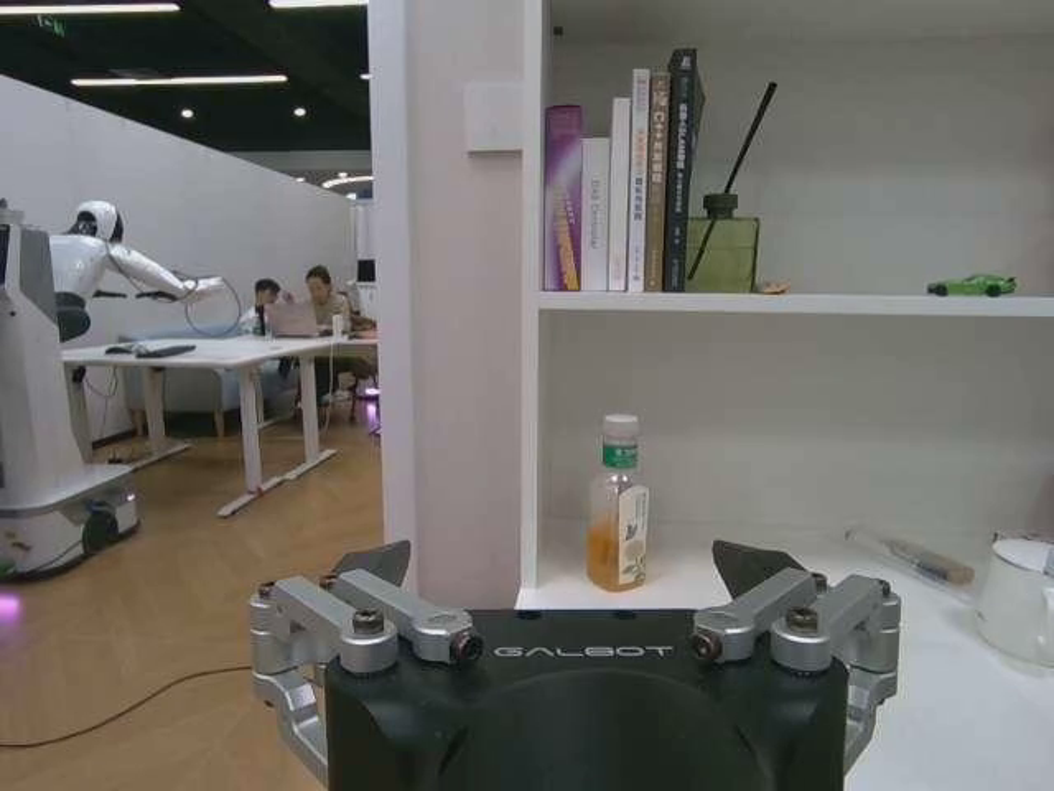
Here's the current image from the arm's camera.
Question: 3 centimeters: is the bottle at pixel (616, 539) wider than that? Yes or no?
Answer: yes

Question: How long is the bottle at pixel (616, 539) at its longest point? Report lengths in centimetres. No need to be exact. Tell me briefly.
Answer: close to 20 centimeters

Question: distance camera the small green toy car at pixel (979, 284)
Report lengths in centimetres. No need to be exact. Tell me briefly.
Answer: Depth: 71 centimeters.

